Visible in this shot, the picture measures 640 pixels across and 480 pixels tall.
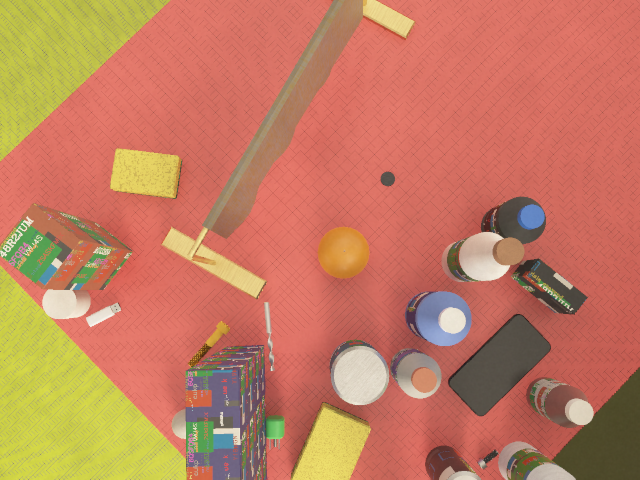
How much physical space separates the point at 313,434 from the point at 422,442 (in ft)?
0.53

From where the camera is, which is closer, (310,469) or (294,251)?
(310,469)

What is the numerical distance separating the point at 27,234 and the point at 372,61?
21.03 inches

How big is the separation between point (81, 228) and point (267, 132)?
264 mm

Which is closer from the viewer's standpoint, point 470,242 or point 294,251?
point 470,242

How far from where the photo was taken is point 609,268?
0.90 m

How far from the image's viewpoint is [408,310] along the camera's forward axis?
2.847ft

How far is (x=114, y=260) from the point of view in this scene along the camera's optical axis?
2.809 ft

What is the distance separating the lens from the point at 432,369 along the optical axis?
786mm

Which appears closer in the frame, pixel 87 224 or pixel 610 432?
pixel 87 224

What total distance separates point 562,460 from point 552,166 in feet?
2.22

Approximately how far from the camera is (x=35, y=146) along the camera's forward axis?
0.92 m

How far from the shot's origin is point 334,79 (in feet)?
3.04

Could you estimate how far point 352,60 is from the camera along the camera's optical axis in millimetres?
929

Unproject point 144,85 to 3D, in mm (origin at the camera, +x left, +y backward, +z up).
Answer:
(261, -926, 230)

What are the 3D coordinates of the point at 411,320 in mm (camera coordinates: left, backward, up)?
(-123, -835, -108)

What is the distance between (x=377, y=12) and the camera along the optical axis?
0.92 metres
